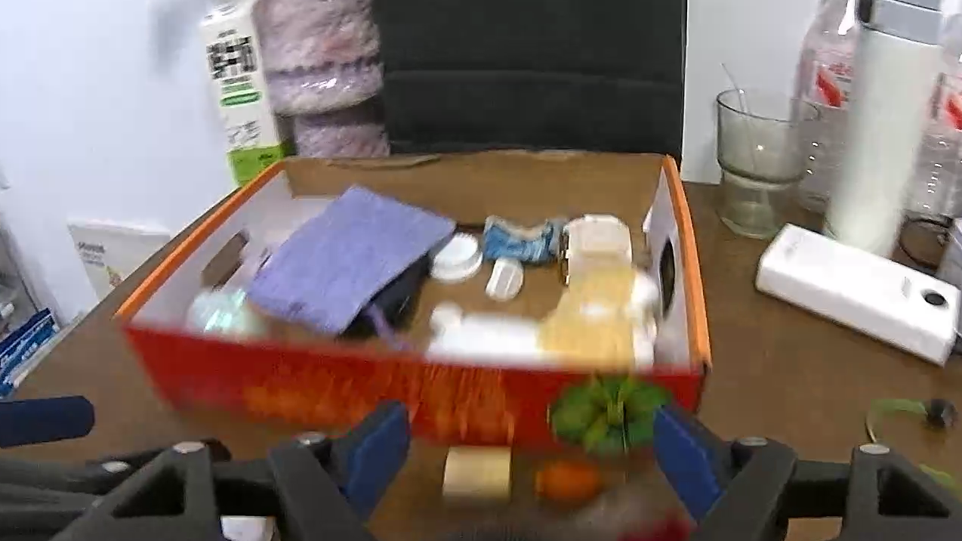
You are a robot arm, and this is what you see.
Guess how far the white power bank is from the lens.
[1] 328mm
[2] 1131mm
[3] 609mm
1
I'm curious how wide the beige block is.
[1] 19mm
[2] 32mm
2
Say how far the white flask at pixel (884, 112) is from the white power bank at pixel (858, 294).
[1] 230mm
[2] 128mm
[3] 71mm
2
